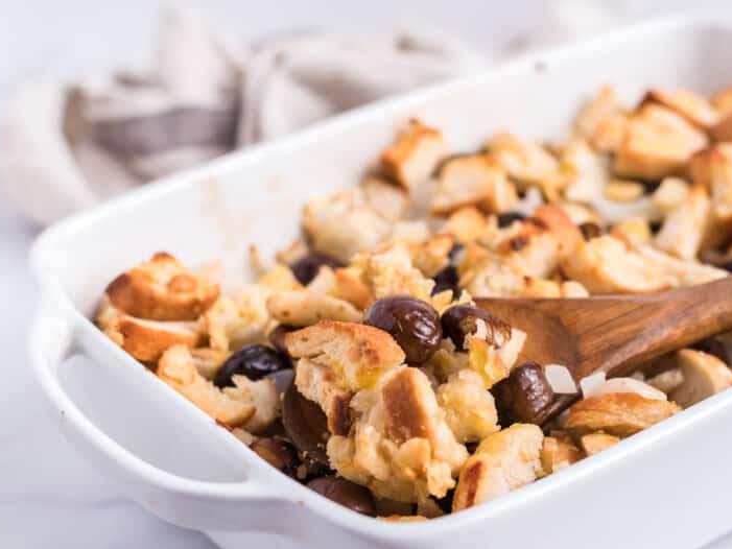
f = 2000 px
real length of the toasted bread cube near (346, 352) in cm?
About 3.8 centimetres.
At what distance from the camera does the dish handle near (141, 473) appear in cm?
About 57.6 centimetres.
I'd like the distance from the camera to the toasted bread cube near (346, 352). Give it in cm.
About 61.9 centimetres.
